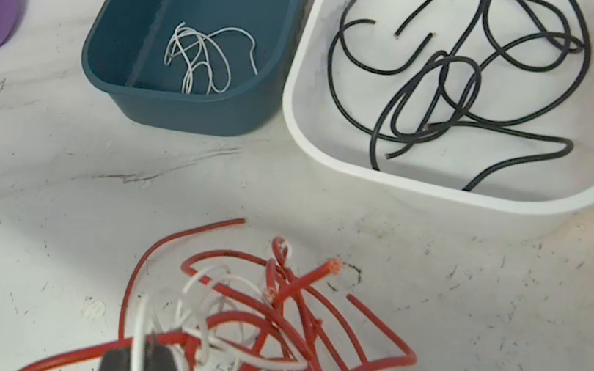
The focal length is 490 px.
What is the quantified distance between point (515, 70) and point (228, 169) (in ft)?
0.656

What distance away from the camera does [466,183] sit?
1.164ft

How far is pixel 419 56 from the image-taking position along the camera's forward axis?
15.73 inches

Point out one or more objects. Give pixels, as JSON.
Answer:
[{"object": "black cable", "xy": [458, 61]}]

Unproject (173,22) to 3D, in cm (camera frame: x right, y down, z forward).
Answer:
(-11.4, -14.4, 44.8)

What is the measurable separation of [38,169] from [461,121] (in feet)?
1.061

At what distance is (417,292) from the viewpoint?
0.331 m

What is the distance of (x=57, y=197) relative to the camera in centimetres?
37.9

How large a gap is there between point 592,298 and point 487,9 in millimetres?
186

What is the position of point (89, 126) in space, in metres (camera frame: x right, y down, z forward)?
(-0.181, -0.046, 0.408)

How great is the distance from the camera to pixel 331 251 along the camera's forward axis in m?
0.344

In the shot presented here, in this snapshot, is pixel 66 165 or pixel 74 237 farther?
pixel 66 165

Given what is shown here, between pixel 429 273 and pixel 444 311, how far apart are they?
0.066 ft

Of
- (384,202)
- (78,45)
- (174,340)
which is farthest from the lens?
(78,45)

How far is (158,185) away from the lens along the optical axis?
14.79 inches

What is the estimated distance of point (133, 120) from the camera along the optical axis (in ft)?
1.285

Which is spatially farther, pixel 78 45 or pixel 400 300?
pixel 78 45

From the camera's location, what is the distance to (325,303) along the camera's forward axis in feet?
1.079
